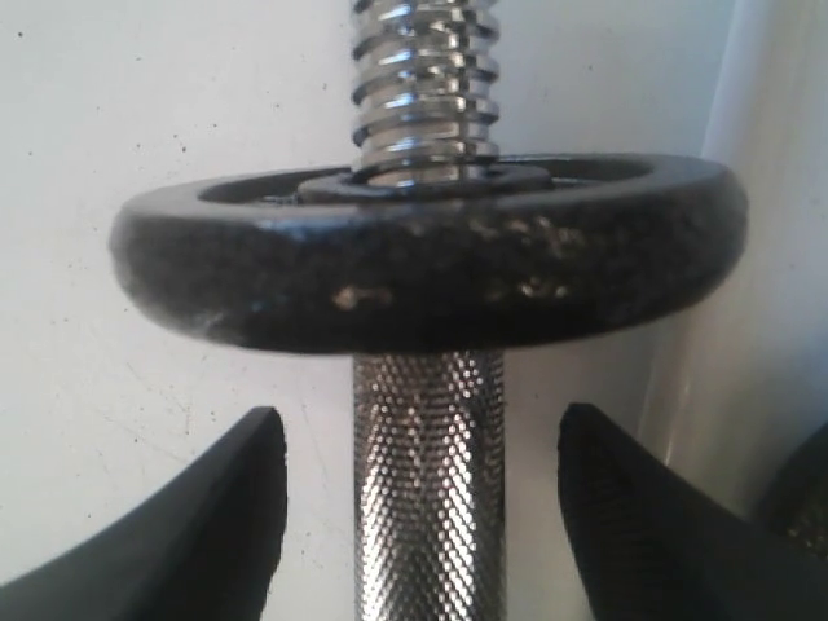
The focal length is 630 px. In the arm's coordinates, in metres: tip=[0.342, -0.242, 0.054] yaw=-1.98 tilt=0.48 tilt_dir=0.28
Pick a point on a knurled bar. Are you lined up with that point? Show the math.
Knurled bar: pixel (427, 480)
Where the gripper would land: (421, 451)
Offset right in the image: about 0.009 m
Offset up in the image: about 0.003 m
Image right, in the arm's axes = (cos(yaw), sin(yaw)) = (cos(-1.98), sin(-1.98)) = (-0.398, -0.917)
Image up, in the arm's axes = (-sin(yaw), cos(yaw)) = (0.917, -0.398)
Move = offset right * image right + offset up * image up = 0.009 * (-0.398, -0.917) + 0.003 * (0.917, -0.398) = (-0.001, -0.009) m
Goal = tip + move = (0.342, -0.242) + (-0.001, -0.009) = (0.341, -0.251) m
Distance to move = sqrt((-0.001)^2 + (-0.009)^2) = 0.009 m
Lined up (within 0.02 m)? 0.009 < 0.02, so yes
